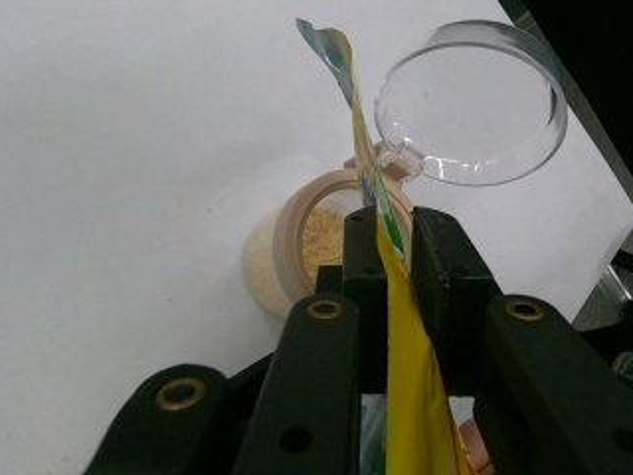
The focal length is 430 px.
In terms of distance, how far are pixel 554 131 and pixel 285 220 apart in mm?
122

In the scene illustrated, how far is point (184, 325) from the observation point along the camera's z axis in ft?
0.867

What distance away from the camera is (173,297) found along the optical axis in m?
0.264

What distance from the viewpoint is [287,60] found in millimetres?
313

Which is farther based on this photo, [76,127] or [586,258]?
[586,258]

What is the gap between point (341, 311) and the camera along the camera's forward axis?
7.5 cm

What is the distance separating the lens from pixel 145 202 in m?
0.267

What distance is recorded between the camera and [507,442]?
2.62 inches

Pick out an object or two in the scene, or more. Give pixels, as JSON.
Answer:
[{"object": "small beige-rimmed jar", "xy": [317, 246]}]

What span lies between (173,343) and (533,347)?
235mm

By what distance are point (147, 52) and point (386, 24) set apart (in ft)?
0.614

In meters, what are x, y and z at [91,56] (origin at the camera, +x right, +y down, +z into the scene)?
(-0.134, -0.109, 0.269)

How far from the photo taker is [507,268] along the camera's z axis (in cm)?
35.4

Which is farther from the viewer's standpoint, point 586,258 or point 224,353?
point 586,258

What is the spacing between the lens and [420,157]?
0.211 m

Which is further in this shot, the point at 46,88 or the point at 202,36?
the point at 202,36

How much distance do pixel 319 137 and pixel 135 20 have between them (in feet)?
0.449

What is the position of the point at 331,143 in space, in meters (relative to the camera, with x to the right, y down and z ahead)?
(0.012, -0.069, 0.316)
